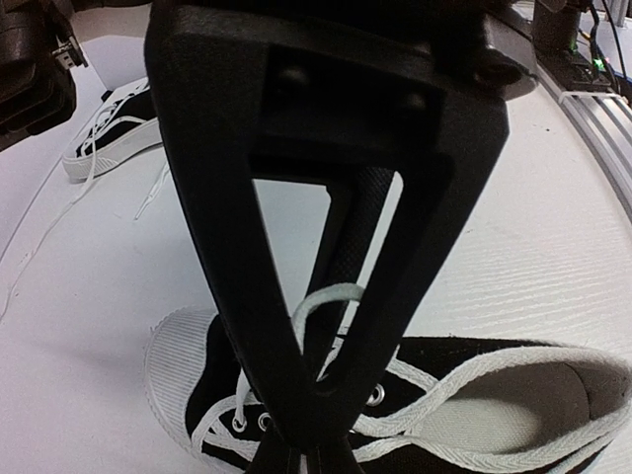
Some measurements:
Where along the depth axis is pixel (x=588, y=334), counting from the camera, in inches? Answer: Pixel (x=588, y=334) has a depth from the camera of 6 in.
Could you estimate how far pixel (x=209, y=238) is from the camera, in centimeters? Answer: The depth of pixel (x=209, y=238) is 5 cm.
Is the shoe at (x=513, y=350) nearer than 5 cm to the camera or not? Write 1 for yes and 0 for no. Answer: 0
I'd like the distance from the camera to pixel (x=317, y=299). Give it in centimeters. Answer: The distance between the lens and pixel (x=317, y=299) is 9 cm.
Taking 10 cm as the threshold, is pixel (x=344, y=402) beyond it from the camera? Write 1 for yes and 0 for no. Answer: 0
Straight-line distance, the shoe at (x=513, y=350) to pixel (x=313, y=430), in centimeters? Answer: The distance of the shoe at (x=513, y=350) from pixel (x=313, y=430) is about 8 cm.
